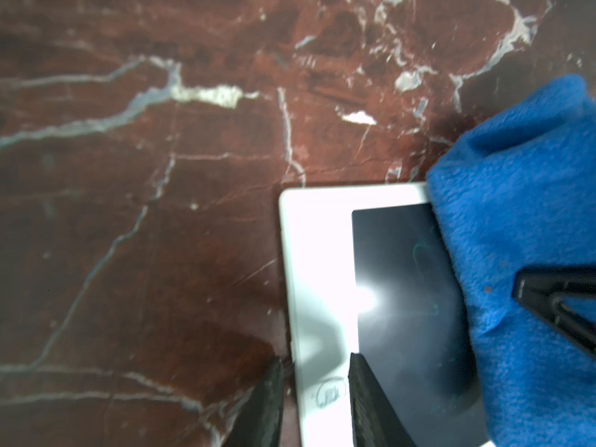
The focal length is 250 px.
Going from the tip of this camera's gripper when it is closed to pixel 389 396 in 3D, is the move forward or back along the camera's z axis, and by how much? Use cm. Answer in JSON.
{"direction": "forward", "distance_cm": 1.8}

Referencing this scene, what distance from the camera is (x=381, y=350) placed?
10.9cm

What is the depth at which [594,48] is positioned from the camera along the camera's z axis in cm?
13.2

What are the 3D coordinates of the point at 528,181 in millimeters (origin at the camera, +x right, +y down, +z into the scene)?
(87, -15, 87)

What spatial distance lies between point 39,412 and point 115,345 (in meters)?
0.025

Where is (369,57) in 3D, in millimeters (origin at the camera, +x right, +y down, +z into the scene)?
(28, -60, 95)

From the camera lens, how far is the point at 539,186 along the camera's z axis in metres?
0.088

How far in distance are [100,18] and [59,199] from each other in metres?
0.048

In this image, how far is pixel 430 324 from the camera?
115 mm

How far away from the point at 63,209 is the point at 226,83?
58 millimetres

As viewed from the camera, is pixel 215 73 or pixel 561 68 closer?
pixel 215 73

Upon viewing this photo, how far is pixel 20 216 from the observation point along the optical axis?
73 millimetres

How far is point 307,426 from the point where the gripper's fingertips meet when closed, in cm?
2.8

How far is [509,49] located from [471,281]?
0.107 metres

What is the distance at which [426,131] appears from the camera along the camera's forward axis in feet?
0.347

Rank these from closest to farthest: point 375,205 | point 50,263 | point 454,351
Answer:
1. point 50,263
2. point 375,205
3. point 454,351

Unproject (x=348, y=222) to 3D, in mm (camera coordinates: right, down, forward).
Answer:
(20, 0, 98)

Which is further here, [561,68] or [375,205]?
[561,68]

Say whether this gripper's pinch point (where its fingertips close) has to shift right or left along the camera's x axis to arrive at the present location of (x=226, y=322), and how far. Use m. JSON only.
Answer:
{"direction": "left", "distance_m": 0.032}

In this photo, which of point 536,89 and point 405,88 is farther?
point 536,89

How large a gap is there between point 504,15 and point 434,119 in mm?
62

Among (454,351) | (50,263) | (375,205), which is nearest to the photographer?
(50,263)

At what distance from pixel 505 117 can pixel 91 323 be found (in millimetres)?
158

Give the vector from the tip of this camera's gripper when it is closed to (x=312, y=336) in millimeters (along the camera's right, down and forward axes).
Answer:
(-1, -8, 3)

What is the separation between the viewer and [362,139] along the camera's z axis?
9.8 centimetres

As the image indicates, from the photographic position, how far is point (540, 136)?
3.43 inches

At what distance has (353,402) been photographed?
0.275 feet
